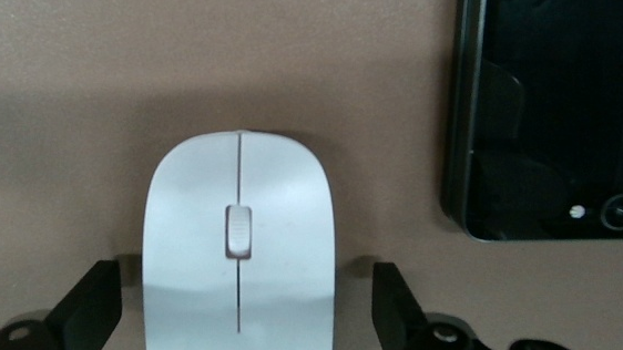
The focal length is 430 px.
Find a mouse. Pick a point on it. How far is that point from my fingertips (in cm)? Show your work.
Where the fingertips would meet: pixel (247, 289), depth ~ 16.4 cm
Mouse: pixel (239, 227), depth ~ 12.1 cm
Ahead = object depth - fingertip depth = 12.1 - 16.4 = -4.3 cm
Right of the fingertips ~ 0.1 cm
Down from the fingertips ~ -3.4 cm
Straight-line distance = sqrt(ahead**2 + right**2 + down**2) = sqrt((-4.3)**2 + 0.1**2 + (-3.4)**2) = 5.5 cm
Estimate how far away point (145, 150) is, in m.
0.138
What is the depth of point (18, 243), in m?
0.144
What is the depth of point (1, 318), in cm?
14.9
